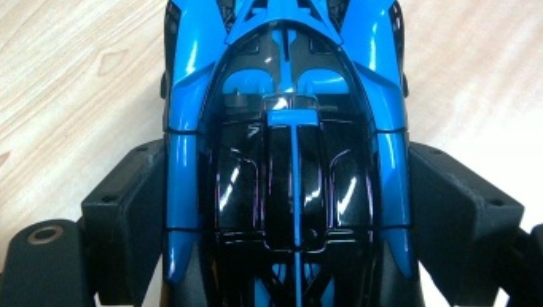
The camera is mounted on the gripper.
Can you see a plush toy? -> no
